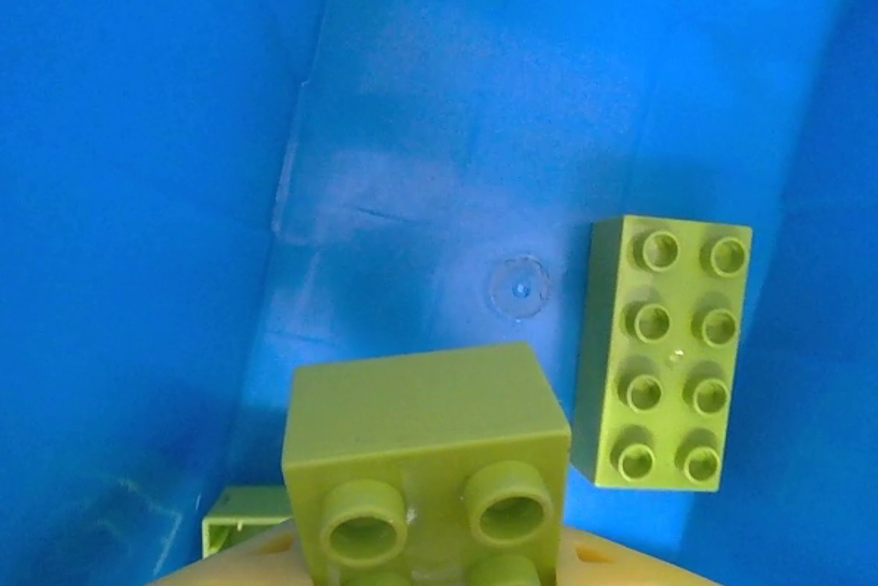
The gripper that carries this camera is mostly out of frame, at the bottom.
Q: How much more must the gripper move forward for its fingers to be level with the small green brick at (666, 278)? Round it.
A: The small green brick at (666, 278): 6 centimetres.
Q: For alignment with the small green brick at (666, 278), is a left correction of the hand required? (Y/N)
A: N
